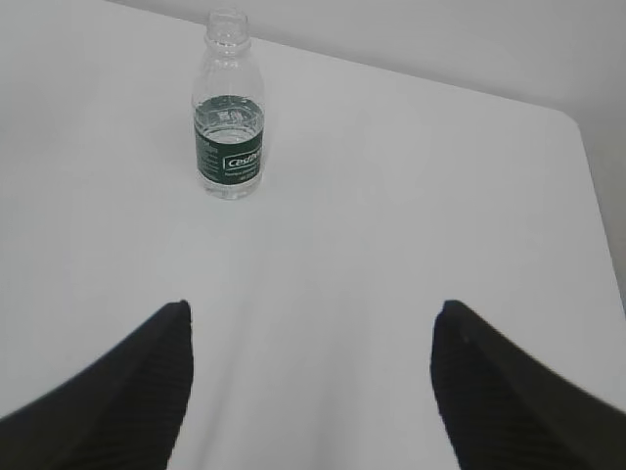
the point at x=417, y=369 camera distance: 388mm
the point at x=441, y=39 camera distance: 604mm
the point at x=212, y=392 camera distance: 354mm
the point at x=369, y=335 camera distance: 399mm
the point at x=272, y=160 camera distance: 503mm
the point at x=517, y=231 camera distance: 492mm
